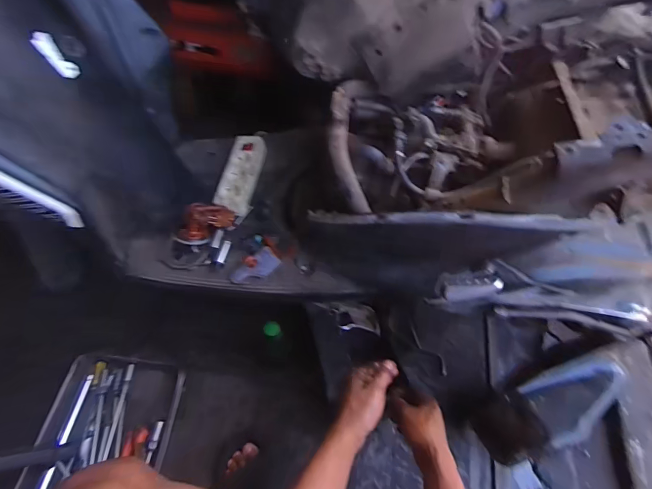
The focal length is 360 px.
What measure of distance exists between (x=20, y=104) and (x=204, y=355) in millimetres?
550

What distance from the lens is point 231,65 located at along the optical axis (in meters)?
1.12

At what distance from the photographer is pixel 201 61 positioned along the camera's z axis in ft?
3.46

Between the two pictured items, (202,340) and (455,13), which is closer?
(455,13)

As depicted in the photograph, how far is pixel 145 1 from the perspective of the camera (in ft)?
3.35

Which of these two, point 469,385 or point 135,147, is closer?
point 135,147

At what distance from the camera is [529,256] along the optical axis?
1.634 ft

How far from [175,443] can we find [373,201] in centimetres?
60.8

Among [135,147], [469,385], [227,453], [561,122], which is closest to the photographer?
[561,122]

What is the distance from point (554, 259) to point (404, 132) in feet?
0.90

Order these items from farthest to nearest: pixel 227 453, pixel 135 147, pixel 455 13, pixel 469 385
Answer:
pixel 469 385 > pixel 227 453 > pixel 135 147 > pixel 455 13

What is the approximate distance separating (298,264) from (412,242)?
21.5 cm

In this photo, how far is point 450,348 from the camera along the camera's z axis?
905 mm

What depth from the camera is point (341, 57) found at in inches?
21.67

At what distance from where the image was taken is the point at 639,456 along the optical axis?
0.77m

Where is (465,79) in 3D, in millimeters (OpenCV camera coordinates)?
(231, -273, 602)

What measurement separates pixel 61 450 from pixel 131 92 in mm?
666

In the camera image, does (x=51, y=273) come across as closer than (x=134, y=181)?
No

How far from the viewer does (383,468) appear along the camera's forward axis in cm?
72.8

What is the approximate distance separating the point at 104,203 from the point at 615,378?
2.893ft

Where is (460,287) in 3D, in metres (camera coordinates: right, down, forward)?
(0.178, 0.057, 0.482)

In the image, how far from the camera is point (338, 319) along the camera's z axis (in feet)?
2.12

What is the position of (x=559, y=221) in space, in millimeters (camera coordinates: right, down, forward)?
(262, -26, 407)
